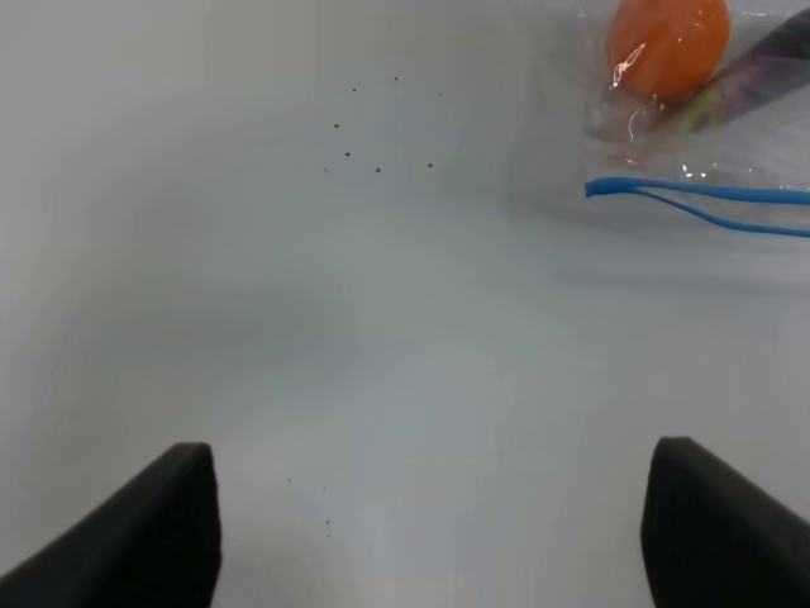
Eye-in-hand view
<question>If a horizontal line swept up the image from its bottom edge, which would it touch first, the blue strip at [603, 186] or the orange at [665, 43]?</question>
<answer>the blue strip</answer>
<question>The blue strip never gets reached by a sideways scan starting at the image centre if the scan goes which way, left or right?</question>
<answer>left</answer>
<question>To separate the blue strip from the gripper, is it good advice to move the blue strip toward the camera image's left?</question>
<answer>no</answer>
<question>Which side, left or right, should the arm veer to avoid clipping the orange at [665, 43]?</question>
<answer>left</answer>
